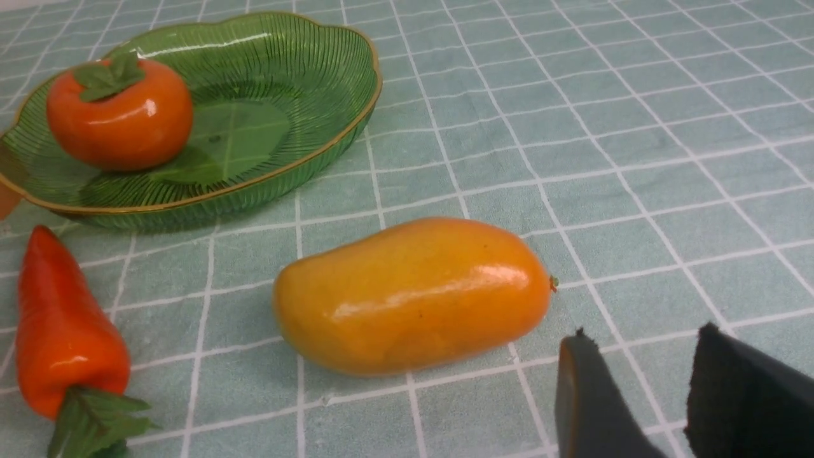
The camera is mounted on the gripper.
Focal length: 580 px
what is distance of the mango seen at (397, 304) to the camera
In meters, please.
0.226 meters
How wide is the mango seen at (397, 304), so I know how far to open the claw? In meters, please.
0.062 meters
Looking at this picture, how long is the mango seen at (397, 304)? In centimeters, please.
11.2 centimeters
